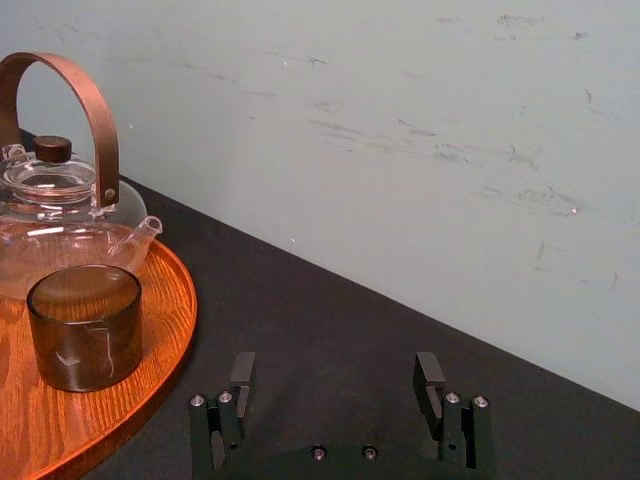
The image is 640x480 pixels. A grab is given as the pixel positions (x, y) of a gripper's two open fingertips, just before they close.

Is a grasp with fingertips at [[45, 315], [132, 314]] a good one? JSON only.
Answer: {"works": false, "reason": "too_narrow"}

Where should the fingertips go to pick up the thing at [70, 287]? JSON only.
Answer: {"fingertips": [[9, 331], [156, 311]]}

